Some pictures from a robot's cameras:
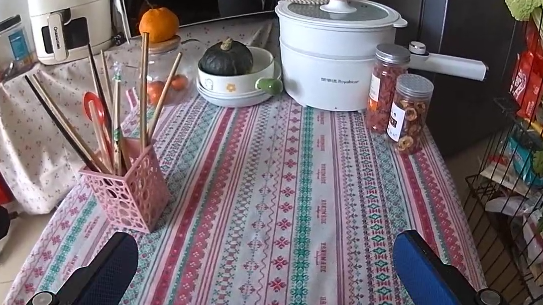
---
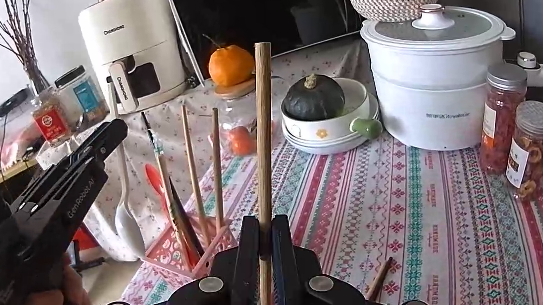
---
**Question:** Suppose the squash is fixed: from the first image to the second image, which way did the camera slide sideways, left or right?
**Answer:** left

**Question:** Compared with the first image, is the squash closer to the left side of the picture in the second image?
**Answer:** no

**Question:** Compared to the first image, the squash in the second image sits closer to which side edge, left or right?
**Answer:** right

